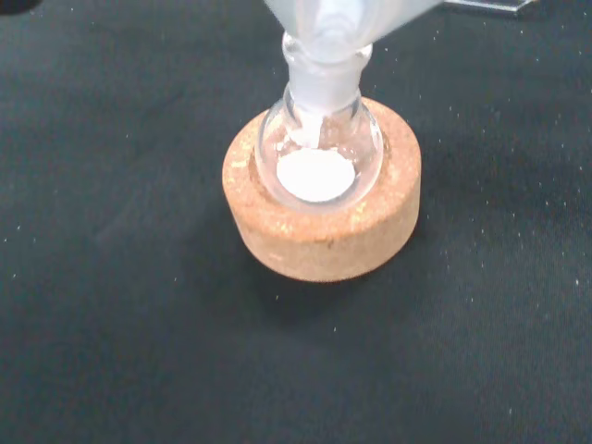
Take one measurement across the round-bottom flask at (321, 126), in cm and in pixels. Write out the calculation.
Physical span: about 4.5 cm
Opposite edges: (264, 118), (381, 136)
Span in pixels = sqrt((381 - 264)^2 + (136 - 118)^2) = 118 px
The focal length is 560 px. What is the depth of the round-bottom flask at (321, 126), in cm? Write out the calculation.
Distance from the camera = focal length * physical span / span in pixels = 560 * 4.5 / 118 = 21.4 cm
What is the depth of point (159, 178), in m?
0.269
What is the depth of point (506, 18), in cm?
30.7
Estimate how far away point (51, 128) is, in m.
0.301
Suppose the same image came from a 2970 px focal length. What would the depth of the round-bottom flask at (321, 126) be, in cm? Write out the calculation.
Distance from the camera = focal length * physical span / span in pixels = 2970 * 4.5 / 118 = 113.3 cm
